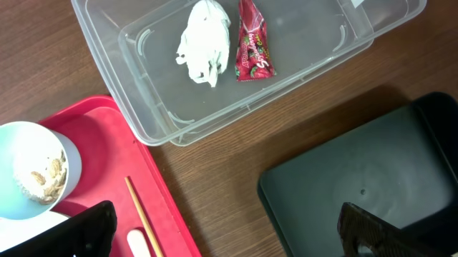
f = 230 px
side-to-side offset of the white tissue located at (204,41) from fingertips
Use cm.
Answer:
Best guess: 3.1 centimeters left.
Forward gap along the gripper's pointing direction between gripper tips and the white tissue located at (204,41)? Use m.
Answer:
Roughly 0.244 meters ahead of the tips.
